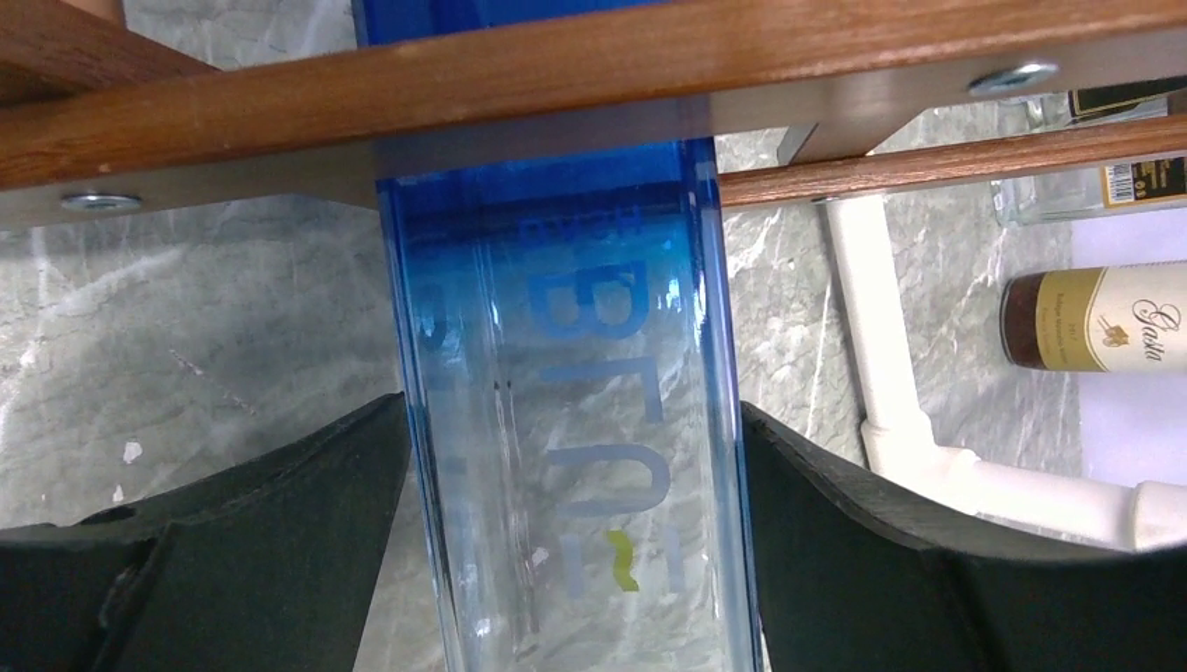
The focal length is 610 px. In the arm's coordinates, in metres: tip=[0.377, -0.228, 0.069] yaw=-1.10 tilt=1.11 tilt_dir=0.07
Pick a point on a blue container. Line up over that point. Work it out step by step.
Blue container: pixel (557, 258)
Going straight down, the gripper lands at: (468, 404)
Offset right in the image ≈ -0.032 m, ignoring height (the point only appears right of the landing spot because of the viewpoint)
Offset up in the image ≈ 0.027 m
Image right, in the arm's axes = (cos(yaw), sin(yaw)) = (cos(-1.10), sin(-1.10)) = (0.454, -0.891)
Image up, in the arm's axes = (-sin(yaw), cos(yaw)) = (0.891, 0.454)
Move = offset right × image right + offset up × image up = -0.032 × (0.454, -0.891) + 0.027 × (0.891, 0.454) = (0.010, 0.041) m
Goal = tip + move = (0.377, -0.228) + (0.010, 0.041) = (0.387, -0.187) m
Distance to move = √(0.010² + 0.041²) = 0.042 m
Lined up already (within 0.02 m)? 0.042 ≥ 0.02, so no
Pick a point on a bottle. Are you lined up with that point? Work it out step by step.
Bottle: pixel (1089, 318)
Going straight down, the gripper lands at: (468, 404)
Offset right in the image ≈ 0.423 m
Offset up in the image ≈ 0.054 m
Image right, in the arm's axes = (cos(yaw), sin(yaw)) = (cos(-1.10), sin(-1.10)) = (0.454, -0.891)
Image up, in the arm's axes = (-sin(yaw), cos(yaw)) = (0.891, 0.454)
Move = offset right × image right + offset up × image up = 0.423 × (0.454, -0.891) + 0.054 × (0.891, 0.454) = (0.240, -0.352) m
Goal = tip + move = (0.377, -0.228) + (0.240, -0.352) = (0.617, -0.580) m
Distance to move = √(0.240² + (-0.352)²) = 0.426 m
Lined up (within 0.02 m)? 0.426 ≥ 0.02, so no
